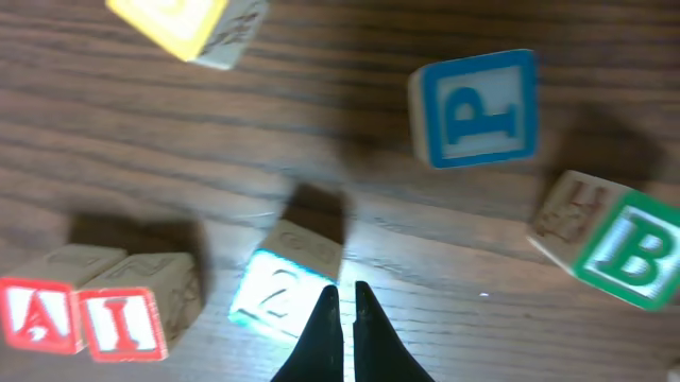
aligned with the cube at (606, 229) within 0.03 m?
No
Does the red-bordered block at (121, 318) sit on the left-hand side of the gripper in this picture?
Yes
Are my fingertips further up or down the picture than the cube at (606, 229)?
Down
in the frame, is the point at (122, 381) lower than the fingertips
Yes
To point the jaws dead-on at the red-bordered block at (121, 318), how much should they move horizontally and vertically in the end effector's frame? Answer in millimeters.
77 mm to the left, 22 mm down
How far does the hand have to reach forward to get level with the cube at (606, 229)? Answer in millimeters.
~15 mm
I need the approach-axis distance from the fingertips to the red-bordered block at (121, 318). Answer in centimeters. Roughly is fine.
~2 cm
